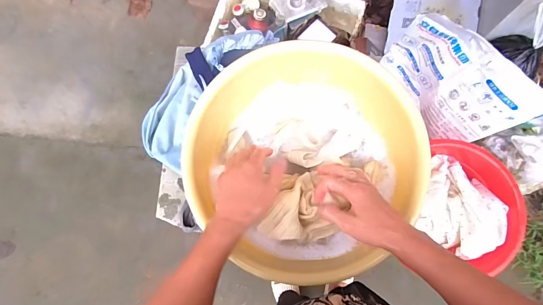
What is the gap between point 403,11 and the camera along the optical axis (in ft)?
5.058

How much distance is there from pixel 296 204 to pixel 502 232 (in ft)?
1.958

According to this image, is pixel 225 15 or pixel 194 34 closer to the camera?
pixel 225 15

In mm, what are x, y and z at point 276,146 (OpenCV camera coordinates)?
(9, -11, 614)

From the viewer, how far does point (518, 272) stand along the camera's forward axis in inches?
52.72

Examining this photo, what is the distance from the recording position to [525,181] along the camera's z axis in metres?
1.243

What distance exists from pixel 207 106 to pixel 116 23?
1533 mm

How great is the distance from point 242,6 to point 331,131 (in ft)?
3.381

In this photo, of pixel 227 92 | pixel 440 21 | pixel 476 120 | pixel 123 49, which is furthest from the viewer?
pixel 123 49

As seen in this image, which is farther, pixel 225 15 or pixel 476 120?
pixel 225 15

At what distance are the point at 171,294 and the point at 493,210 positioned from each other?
764 millimetres

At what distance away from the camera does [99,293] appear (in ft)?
4.670

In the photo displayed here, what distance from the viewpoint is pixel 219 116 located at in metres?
0.582

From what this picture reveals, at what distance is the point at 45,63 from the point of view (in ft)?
5.348

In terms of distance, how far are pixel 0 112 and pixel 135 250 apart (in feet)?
2.975

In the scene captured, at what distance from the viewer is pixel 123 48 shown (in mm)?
1710

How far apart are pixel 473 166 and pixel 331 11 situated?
2.959 ft

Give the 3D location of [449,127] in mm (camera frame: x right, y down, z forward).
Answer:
(475, -68, 871)

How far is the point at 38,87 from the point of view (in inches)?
62.73

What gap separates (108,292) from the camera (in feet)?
4.686

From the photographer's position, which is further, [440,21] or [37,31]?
[37,31]

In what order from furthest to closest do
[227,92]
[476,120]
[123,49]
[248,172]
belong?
1. [123,49]
2. [476,120]
3. [227,92]
4. [248,172]

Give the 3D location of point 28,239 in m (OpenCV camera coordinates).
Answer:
(-1.040, 0.374, 1.402)
